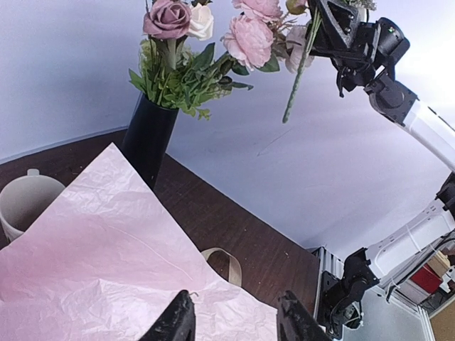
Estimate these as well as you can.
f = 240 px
### How far must I push the gripper forward so the fingertips line up with the white rose stem located at (316,20)?
About 22 cm.

### Along the gripper's pointing direction, would the beige ribbon lie beyond a 41 cm advance?
No.

### Report the distance the black vase lies ahead of the fingertips along the gripper's heading.
About 33 cm.

